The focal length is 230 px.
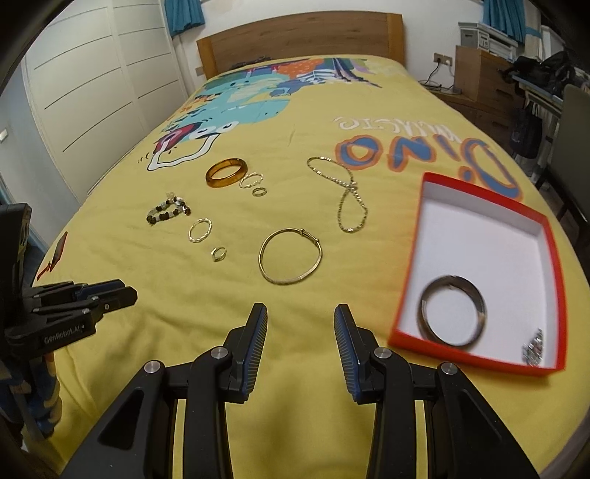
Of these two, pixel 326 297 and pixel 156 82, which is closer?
pixel 326 297

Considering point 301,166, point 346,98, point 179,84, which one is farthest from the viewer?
point 179,84

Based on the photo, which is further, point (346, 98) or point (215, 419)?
point (346, 98)

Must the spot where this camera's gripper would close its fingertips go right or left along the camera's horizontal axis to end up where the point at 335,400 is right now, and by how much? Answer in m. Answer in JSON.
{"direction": "right", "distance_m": 0.026}

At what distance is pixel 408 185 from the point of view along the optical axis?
0.286 metres

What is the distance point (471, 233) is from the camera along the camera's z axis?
0.221 meters

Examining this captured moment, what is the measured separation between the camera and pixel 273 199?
300 millimetres

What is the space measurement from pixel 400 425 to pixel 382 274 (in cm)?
18.0

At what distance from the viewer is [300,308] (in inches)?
8.01

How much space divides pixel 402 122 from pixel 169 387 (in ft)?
1.911

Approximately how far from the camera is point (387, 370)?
0.218 feet

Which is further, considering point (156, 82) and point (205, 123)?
point (156, 82)

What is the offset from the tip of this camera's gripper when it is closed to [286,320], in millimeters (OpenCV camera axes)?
(-13, 26, 70)

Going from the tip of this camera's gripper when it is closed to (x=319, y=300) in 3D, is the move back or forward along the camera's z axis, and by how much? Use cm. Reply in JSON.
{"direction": "forward", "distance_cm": 7.7}

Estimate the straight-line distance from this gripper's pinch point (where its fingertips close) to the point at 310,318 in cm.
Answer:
7.3

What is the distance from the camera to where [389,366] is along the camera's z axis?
0.225ft

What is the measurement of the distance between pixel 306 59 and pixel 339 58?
0.204 metres

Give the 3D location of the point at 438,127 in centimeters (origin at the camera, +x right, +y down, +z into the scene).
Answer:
(32.5, -29.2, 40.4)

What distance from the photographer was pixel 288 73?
1003 millimetres

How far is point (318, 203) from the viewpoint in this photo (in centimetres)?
28.2

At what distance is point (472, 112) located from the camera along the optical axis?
100.6cm

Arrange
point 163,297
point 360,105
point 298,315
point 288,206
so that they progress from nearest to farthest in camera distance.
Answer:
point 298,315 → point 163,297 → point 288,206 → point 360,105

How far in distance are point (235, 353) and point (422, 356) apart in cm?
15.6

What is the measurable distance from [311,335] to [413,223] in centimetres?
17.3

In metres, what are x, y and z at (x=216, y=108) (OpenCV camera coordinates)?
(-0.340, -0.580, 0.746)

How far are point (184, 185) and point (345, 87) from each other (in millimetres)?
730

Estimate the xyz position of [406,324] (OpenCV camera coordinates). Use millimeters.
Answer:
(94, 64, 178)
